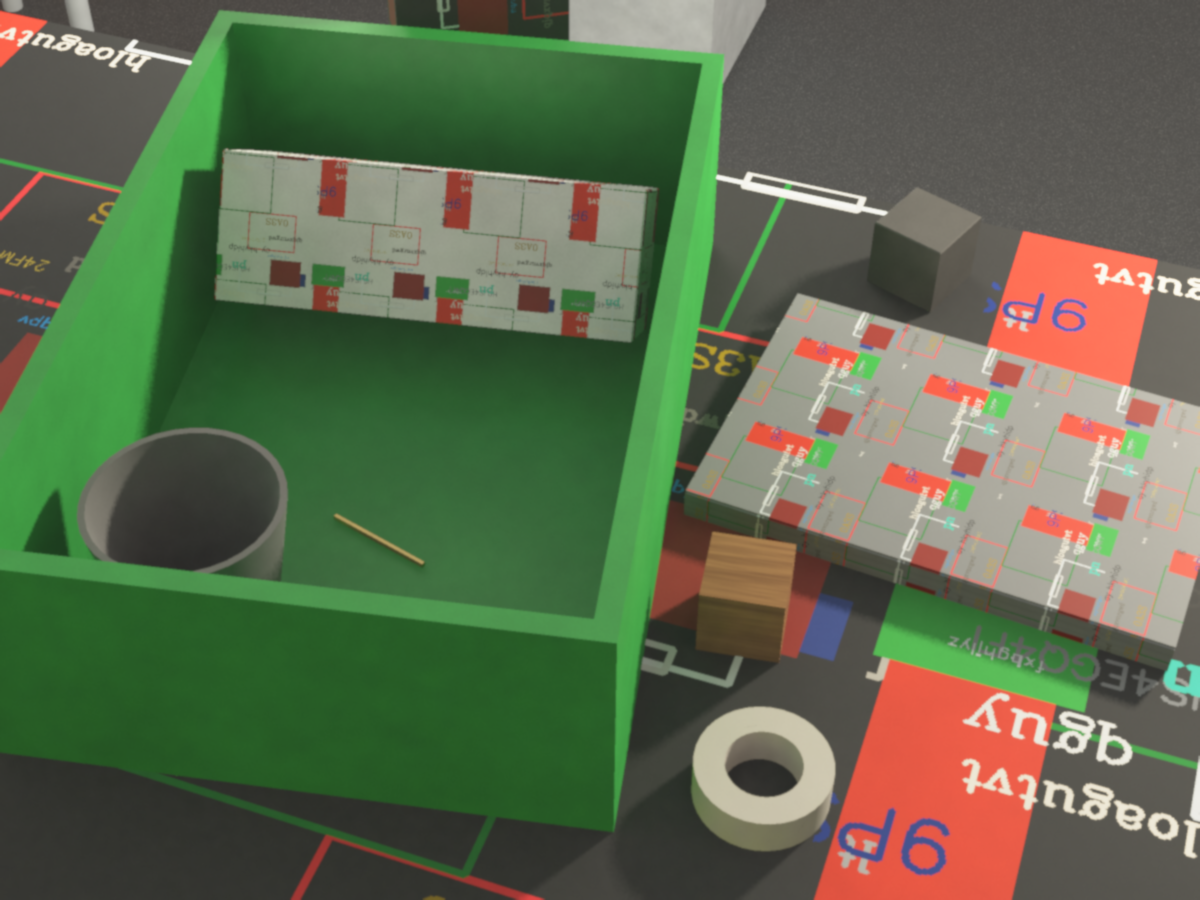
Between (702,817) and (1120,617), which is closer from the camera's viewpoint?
(702,817)

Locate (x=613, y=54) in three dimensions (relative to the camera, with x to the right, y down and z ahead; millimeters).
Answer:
(7, -197, 925)

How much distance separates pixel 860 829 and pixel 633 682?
10.9 centimetres

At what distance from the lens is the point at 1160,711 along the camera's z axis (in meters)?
0.789

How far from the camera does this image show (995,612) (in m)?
0.825

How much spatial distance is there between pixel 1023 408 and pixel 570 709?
320 millimetres

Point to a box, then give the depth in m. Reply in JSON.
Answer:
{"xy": [436, 244], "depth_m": 0.891}

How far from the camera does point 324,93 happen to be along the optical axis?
3.172ft

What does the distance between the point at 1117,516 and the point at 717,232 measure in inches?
11.18

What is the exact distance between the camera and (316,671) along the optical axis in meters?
0.699

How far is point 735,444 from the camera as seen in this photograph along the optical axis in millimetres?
880

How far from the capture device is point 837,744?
2.547ft

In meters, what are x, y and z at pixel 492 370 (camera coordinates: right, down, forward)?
(-0.054, -0.040, 0.933)

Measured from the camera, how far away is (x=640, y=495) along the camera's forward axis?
28.02 inches

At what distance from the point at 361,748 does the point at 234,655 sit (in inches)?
2.64

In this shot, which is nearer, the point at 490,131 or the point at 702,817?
the point at 702,817

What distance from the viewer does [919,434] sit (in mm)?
885

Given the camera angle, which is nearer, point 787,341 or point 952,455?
point 952,455
